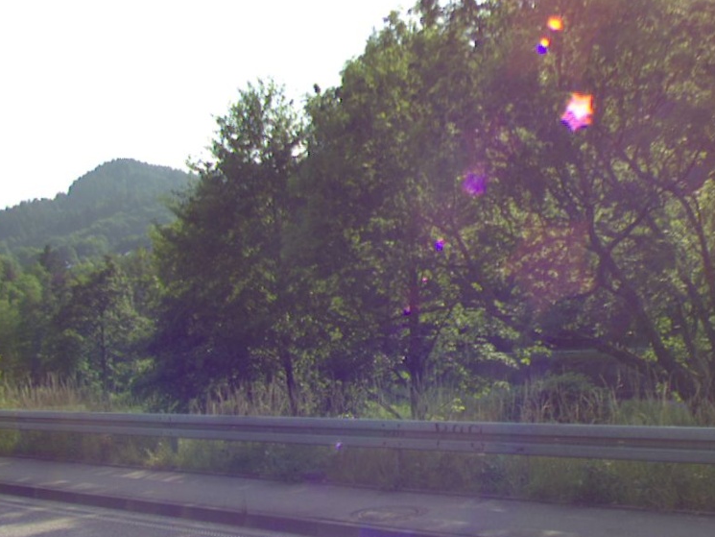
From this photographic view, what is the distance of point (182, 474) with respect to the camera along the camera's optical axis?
40.6 feet

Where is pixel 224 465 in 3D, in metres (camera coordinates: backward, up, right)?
(-12.19, -2.47, -1.72)

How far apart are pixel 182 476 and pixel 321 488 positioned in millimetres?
2499

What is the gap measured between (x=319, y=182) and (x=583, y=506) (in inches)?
597

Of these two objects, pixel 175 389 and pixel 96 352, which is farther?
pixel 96 352

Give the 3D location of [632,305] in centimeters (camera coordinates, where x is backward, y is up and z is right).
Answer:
(-2624, -101, 754)

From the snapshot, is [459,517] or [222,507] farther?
[222,507]

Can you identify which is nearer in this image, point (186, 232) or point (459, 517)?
point (459, 517)

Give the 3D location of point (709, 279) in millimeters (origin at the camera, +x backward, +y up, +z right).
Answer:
(-27921, -328, 10231)

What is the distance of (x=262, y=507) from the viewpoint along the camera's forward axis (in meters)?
9.77

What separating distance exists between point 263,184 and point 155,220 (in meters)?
3.19

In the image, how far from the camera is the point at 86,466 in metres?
13.9

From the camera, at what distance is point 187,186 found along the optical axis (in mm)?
29157

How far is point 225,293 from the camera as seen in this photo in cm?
2708

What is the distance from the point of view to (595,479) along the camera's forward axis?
892 centimetres

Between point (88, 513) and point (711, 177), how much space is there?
19052 millimetres

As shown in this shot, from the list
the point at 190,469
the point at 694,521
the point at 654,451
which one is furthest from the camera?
the point at 190,469

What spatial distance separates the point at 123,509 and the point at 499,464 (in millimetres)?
4297

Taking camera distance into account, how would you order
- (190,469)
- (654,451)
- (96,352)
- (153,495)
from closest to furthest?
(654,451) < (153,495) < (190,469) < (96,352)

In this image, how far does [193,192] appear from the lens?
96.4 ft

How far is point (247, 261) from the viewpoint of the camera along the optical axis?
27.2m

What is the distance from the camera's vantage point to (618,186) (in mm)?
24233

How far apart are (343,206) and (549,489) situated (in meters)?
14.6
